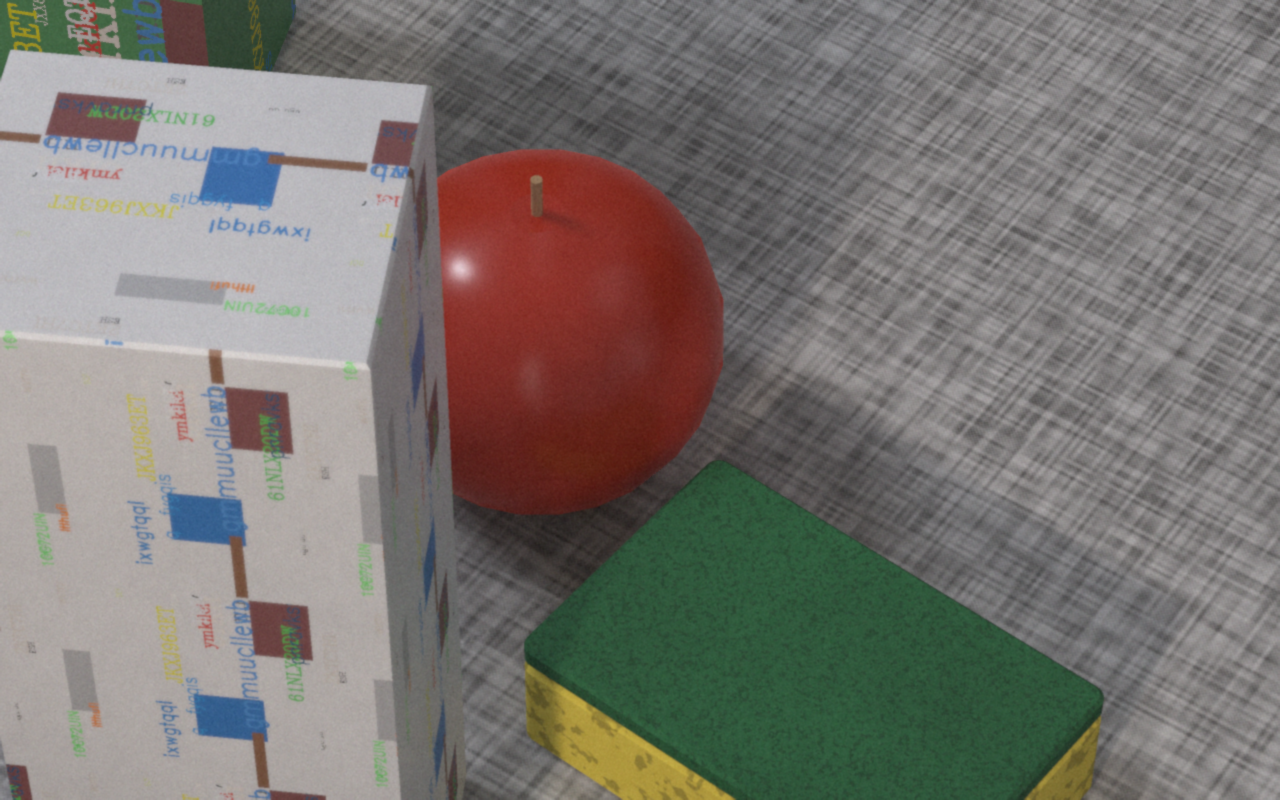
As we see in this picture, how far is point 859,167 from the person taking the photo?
3.226ft

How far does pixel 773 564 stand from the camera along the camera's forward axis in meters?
0.860

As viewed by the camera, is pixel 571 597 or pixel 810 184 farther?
pixel 810 184

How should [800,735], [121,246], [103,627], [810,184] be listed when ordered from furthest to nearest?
1. [810,184]
2. [800,735]
3. [103,627]
4. [121,246]

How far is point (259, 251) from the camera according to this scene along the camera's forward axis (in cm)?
68.2

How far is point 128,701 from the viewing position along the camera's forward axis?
74.3cm

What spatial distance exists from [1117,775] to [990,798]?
0.177 feet

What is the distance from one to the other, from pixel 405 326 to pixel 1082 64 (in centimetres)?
34.6

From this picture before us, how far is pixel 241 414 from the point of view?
0.678 metres

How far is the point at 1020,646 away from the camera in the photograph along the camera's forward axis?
0.845 m

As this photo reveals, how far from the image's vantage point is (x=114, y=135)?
27.55 inches

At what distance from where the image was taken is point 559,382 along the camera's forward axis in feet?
2.816

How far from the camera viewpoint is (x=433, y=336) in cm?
74.2

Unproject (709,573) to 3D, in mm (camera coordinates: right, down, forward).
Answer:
(15, 37, 858)

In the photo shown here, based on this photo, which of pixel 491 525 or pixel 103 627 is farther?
pixel 491 525

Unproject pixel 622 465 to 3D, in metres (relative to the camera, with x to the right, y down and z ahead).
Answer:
(-0.004, 0.014, 0.876)

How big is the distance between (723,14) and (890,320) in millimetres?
110

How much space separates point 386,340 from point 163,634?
81 millimetres

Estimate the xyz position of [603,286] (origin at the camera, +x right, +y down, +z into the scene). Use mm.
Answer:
(-8, -24, 861)

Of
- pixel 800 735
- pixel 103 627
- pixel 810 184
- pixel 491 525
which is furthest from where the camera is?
pixel 810 184

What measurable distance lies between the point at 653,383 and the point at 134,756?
16.3 cm

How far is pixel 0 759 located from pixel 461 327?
0.135m

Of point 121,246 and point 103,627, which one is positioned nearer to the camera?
point 121,246
